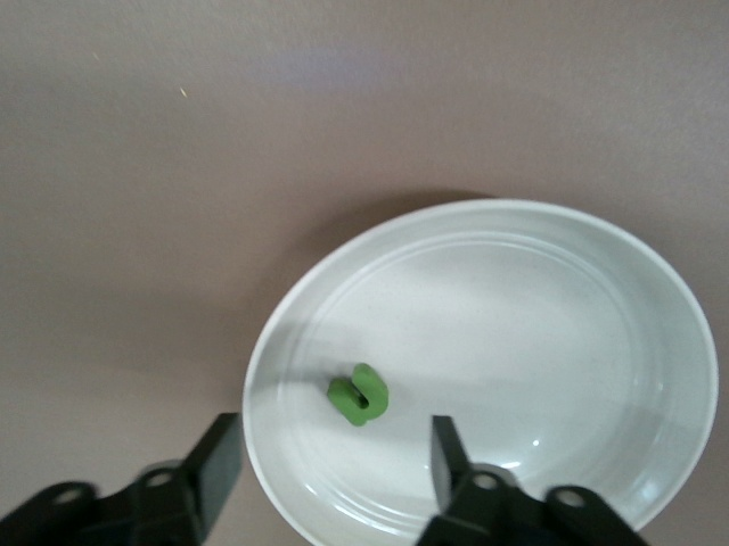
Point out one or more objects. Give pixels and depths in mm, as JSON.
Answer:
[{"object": "beige plate", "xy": [535, 341], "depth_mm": 196}]

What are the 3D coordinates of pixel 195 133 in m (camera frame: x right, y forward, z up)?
(-0.068, 0.173, 0.056)

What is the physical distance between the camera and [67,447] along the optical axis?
0.750ft

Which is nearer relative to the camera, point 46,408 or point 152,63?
point 152,63

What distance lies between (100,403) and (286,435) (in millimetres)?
97

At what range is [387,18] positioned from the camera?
158mm

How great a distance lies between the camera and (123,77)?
166 millimetres

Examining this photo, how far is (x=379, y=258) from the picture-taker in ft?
0.58

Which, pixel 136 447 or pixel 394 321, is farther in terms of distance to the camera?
pixel 136 447

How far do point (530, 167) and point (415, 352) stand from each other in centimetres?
9.2

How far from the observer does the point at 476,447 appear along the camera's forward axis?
0.713ft

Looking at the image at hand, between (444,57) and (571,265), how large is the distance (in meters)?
0.10

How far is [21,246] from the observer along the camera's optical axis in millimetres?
191

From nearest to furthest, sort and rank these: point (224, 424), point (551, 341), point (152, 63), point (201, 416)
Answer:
1. point (224, 424)
2. point (152, 63)
3. point (551, 341)
4. point (201, 416)

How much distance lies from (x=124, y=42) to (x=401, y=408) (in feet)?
0.62

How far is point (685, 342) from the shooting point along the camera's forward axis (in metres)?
0.18

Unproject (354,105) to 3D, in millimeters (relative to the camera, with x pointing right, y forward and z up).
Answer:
(-5, 168, 65)

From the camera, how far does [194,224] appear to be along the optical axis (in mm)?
186
